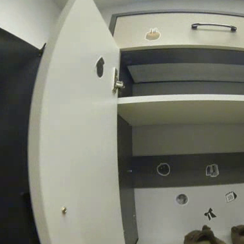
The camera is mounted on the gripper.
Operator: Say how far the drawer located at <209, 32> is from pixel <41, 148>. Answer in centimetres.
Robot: about 46.1 cm
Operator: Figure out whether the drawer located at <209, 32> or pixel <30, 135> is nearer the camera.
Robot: pixel <30, 135>
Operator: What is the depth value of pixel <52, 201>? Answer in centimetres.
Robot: about 17.3 cm
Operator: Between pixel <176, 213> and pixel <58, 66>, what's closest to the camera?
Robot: pixel <58, 66>
